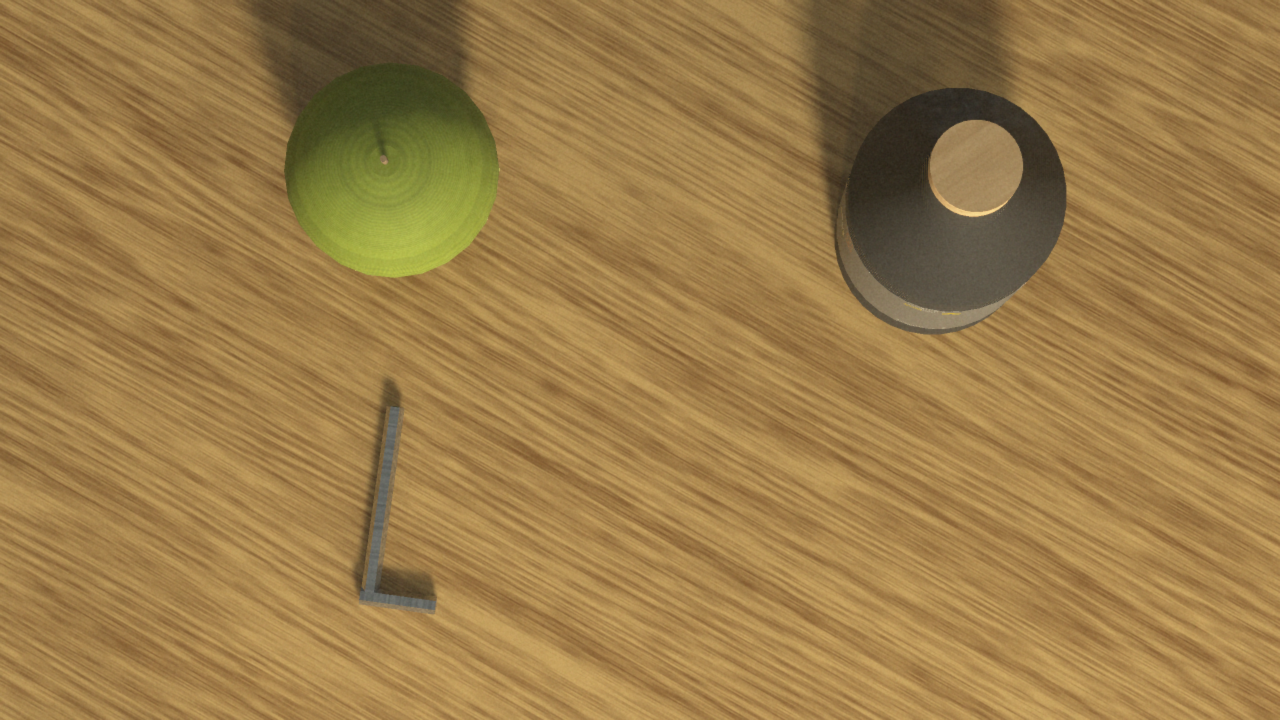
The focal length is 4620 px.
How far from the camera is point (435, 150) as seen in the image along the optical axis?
1.73 metres

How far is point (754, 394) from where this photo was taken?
1.79 meters

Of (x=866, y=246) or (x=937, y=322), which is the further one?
(x=937, y=322)

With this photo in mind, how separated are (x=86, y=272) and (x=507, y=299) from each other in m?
0.16

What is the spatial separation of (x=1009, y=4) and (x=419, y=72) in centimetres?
23.5

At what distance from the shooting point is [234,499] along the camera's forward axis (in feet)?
5.88

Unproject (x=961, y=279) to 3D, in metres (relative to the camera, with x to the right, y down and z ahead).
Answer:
(0.110, -0.028, 1.589)

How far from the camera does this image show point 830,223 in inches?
70.65

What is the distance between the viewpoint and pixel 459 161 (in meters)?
1.73

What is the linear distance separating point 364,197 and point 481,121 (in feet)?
0.19

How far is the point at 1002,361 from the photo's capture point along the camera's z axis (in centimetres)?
179.1

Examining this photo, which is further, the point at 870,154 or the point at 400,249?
the point at 400,249

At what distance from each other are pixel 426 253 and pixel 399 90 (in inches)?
2.45

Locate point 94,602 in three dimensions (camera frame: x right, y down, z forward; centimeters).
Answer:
(-21.1, 9.4, 179.2)

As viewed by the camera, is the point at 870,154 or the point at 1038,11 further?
the point at 1038,11

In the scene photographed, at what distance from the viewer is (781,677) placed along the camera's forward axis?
178.6 centimetres

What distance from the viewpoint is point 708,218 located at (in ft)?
5.89
